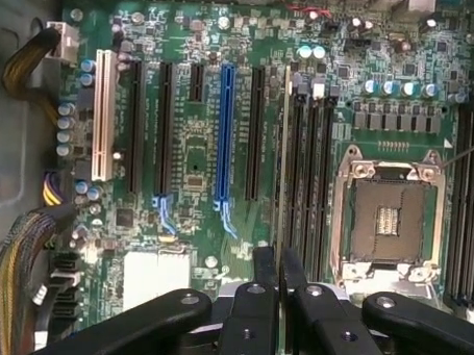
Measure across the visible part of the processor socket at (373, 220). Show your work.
True span ~ 7.8 cm
Opposite edges: (332, 218), (442, 226)
Span in pixels = sqrt((442 - 332)**2 + (226 - 218)**2) = 110 px
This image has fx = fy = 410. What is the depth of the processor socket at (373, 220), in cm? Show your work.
Depth = focal length * true span / span in pixels = 410 * 7.8 / 110 = 29.1 cm
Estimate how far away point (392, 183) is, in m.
0.280
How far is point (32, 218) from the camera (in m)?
0.208
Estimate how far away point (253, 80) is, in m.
0.268
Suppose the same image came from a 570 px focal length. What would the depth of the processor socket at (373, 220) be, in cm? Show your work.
Depth = focal length * true span / span in pixels = 570 * 7.8 / 110 = 40.4 cm
